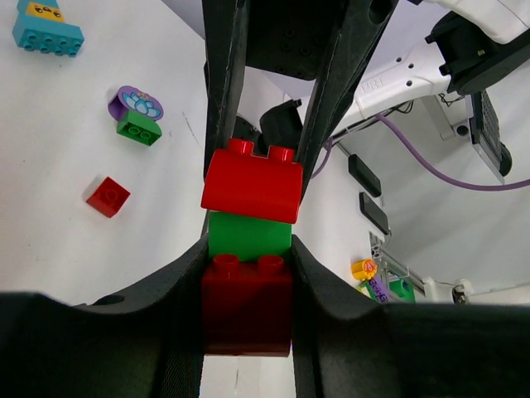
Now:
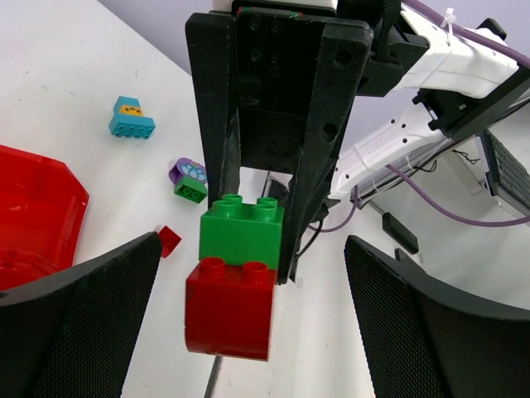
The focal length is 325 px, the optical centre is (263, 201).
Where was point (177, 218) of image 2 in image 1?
[123, 166]
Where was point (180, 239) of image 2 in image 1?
[128, 193]
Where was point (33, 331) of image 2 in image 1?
on the gripper
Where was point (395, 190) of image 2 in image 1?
[365, 131]
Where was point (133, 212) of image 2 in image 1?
[61, 159]
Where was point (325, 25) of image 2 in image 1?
moved
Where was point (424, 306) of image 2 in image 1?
on the gripper
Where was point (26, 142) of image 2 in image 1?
out of view
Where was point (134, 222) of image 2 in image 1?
[63, 172]
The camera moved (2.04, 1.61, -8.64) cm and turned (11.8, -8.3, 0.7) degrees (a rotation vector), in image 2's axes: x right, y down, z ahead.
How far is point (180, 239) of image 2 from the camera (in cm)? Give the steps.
Match in image 1: (128, 193)
Lens distortion: small
Corrected for the turn = (128, 193) rotated by (-11.8, 8.3, -0.7) degrees = (179, 261)
Parallax in y = 261 − 239 = 22 px
Pixels from centre = 261 − 201 = 60 px
Depth = (focal length × move down − pixels from centre × move ahead) / parallax = (325 × 1.61 − 60 × (-8.64)) / 22 = (523.25 − (-518.4)) / 22 = 1041.65 / 22 = 47.3 cm
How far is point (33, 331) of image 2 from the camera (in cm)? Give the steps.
Match in image 1: it moves with the camera, so can't triangulate
Depth ≈ 6.9 cm
